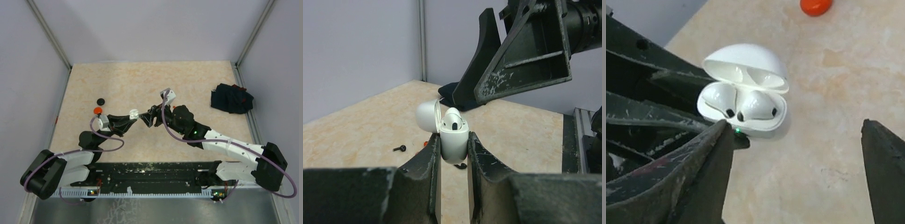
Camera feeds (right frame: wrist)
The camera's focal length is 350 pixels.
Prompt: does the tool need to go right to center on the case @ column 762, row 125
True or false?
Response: false

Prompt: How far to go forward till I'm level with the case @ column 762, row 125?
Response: roughly 9 millimetres

